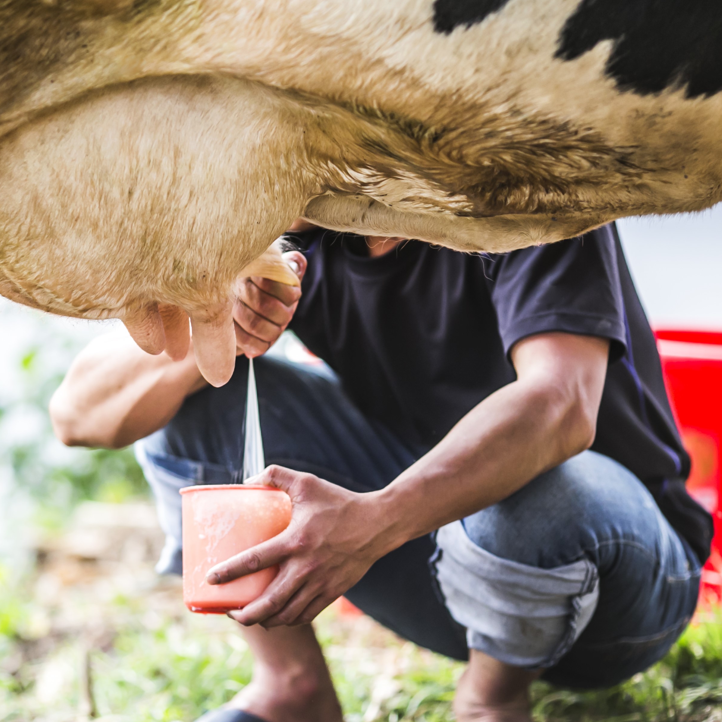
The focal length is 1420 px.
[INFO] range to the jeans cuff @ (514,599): 151 centimeters
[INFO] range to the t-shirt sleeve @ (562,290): 145 centimeters
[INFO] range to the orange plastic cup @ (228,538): 131 centimeters
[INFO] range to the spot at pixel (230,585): 130 centimeters
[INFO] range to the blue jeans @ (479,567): 152 centimeters
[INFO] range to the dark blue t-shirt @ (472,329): 164 centimeters
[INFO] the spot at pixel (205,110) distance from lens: 114 centimeters
